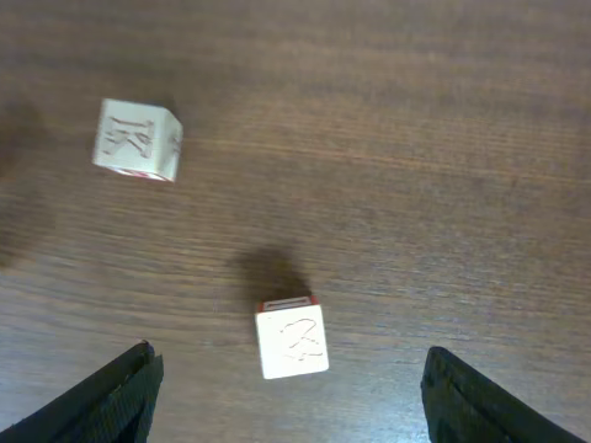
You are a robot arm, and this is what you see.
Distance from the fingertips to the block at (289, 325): 87 mm.
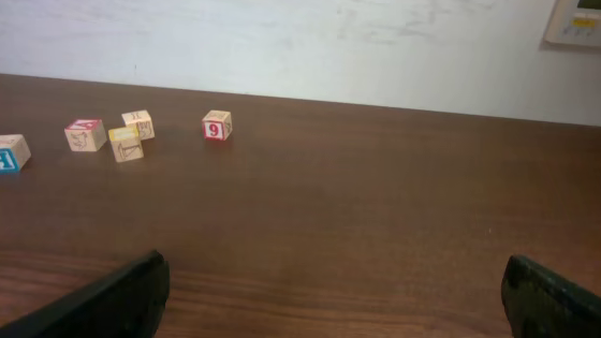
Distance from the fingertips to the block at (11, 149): 446 mm.
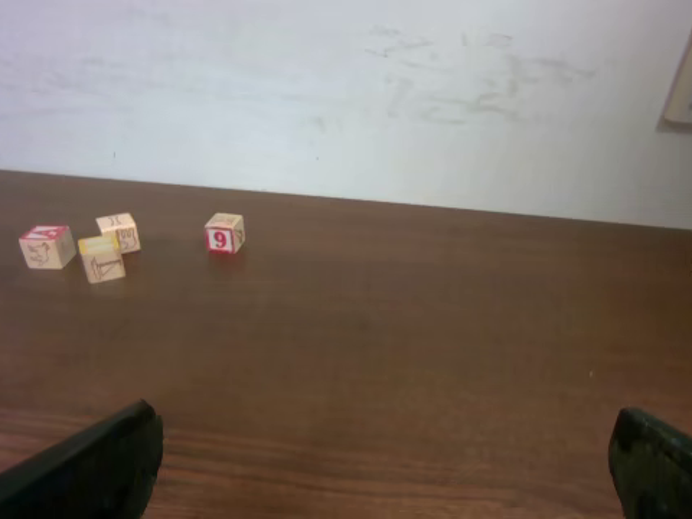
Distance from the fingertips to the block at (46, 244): 440 mm.
